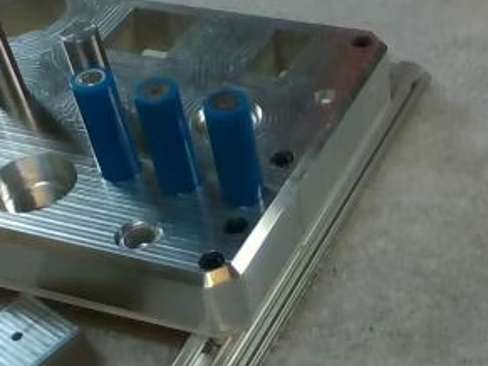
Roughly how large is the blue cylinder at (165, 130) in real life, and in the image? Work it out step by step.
Real span: about 4.9 cm
Edge pixels: (152, 77), (182, 193)
Apparent span = sqrt((182 - 152)^2 + (193 - 77)^2) = 120 px
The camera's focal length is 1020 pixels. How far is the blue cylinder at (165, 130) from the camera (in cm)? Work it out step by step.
Depth = focal length * real span / apparent span = 1020 * 4.9 / 120 = 41.6 cm
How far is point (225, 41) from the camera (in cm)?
51.5
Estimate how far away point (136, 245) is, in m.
0.42
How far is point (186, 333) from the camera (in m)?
0.46
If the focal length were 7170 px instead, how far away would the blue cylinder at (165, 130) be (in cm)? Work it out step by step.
Depth = focal length * real span / apparent span = 7170 * 4.9 / 120 = 292.8 cm
